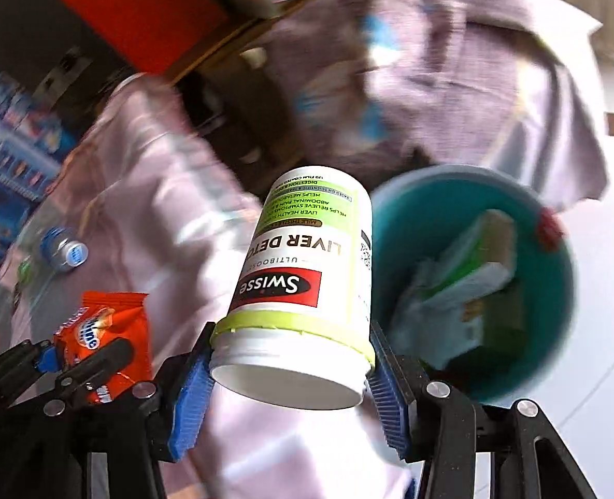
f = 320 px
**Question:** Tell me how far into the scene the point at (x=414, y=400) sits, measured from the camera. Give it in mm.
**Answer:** Roughly 70 millimetres

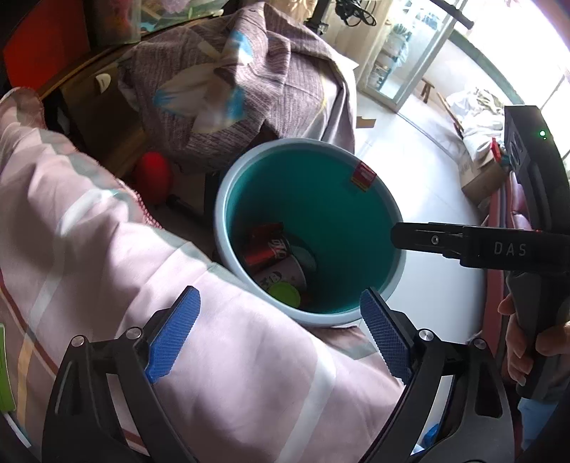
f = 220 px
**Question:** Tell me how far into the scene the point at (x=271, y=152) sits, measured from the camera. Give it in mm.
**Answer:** Roughly 265 millimetres

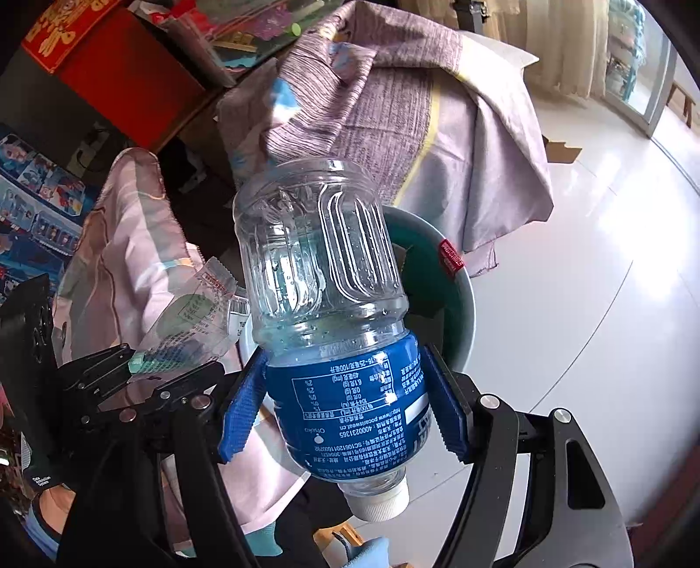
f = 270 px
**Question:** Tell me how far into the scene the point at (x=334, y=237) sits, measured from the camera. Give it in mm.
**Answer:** Roughly 87 millimetres

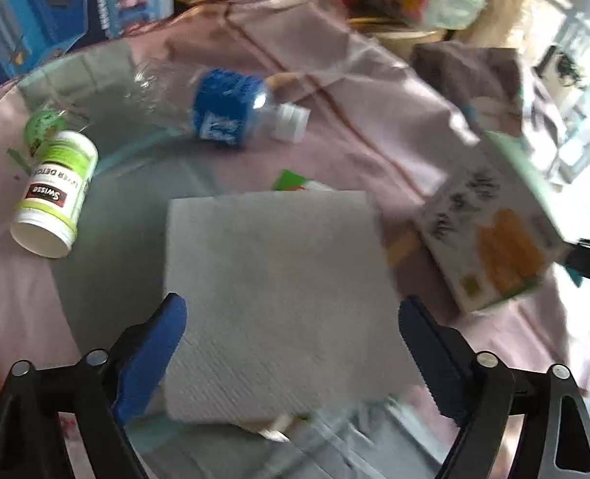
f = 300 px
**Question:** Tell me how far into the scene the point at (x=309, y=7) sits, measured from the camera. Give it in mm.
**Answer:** Roughly 329 millimetres

